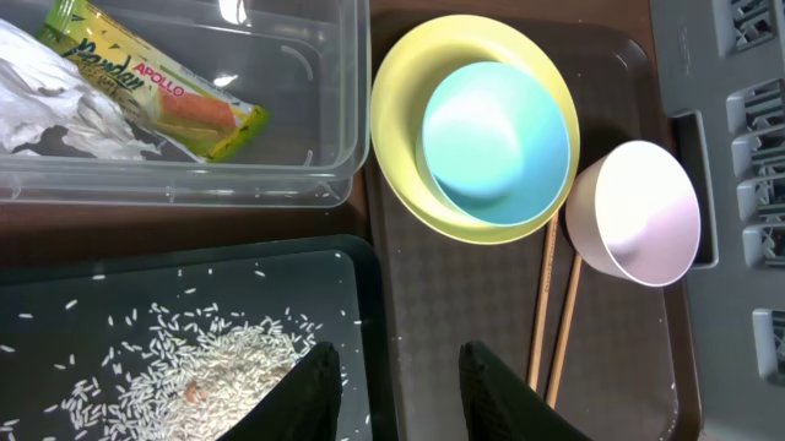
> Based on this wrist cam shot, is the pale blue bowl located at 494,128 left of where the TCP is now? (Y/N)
N
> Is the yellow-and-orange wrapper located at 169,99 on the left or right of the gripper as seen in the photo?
Left.
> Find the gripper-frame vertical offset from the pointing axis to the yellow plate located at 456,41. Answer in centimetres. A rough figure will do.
The up/down move of the end effector in its own frame that lines it up with the yellow plate located at 456,41 is 6 centimetres up.
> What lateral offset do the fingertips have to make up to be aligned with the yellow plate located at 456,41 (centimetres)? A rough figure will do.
For the yellow plate located at 456,41: 5 centimetres to the right.
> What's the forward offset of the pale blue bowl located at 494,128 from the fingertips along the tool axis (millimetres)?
266 millimetres in the pointing direction.
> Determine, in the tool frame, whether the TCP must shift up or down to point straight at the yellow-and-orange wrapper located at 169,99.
To aim directly at the yellow-and-orange wrapper located at 169,99, the end effector must shift, in its own frame, up.
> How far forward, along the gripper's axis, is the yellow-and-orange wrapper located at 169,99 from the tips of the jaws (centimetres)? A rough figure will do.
19 centimetres or so.
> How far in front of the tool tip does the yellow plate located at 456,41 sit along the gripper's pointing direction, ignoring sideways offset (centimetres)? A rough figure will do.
I'd say 29 centimetres.
